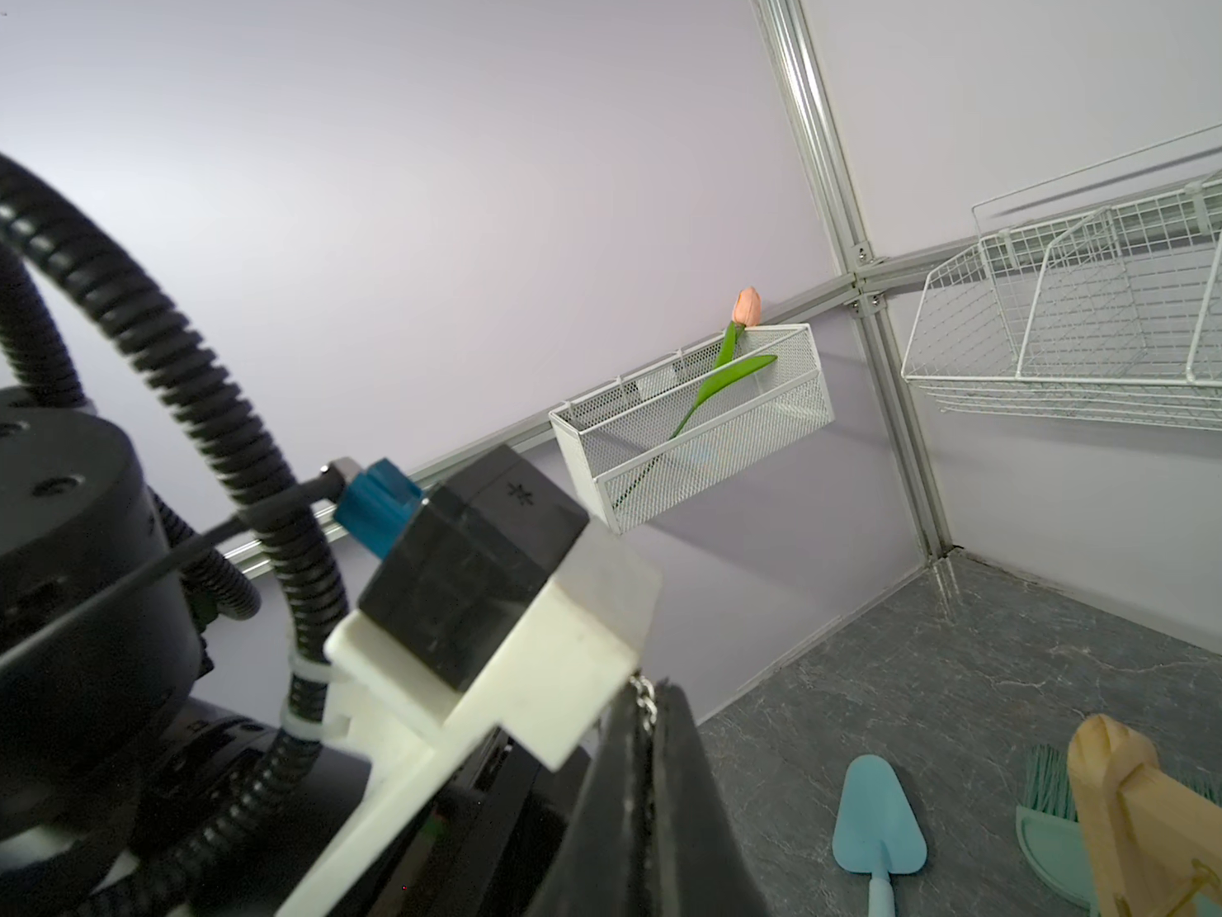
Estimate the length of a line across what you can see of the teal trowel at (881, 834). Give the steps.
True span ≈ 7.2 cm
Opposite edges: (835, 856), (915, 818)
Apparent span = √((915 - 835)² + (856 - 818)²) = 89 px
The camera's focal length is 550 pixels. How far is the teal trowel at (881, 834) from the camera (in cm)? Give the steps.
Depth = focal length · true span / apparent span = 550 · 7.2 / 89 = 44.5 cm
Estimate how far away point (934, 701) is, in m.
0.568
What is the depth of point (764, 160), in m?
0.713
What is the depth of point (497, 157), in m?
0.607
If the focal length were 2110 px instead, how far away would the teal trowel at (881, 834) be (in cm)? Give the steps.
Depth = focal length · true span / apparent span = 2110 · 7.2 / 89 = 170.7 cm
